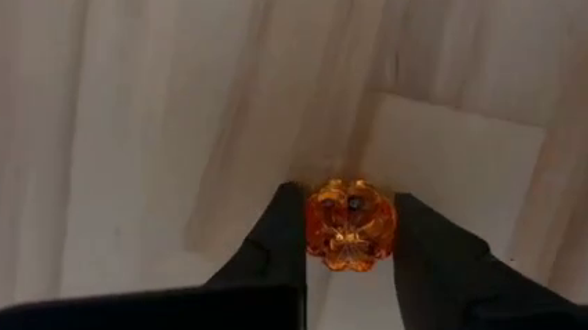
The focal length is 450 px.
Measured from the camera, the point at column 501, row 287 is 6.3 centimetres away.
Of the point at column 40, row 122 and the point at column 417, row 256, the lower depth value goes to the point at column 417, row 256.
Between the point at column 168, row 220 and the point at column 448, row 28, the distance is 7.6 centimetres.
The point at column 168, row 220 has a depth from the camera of 10.8 centimetres.
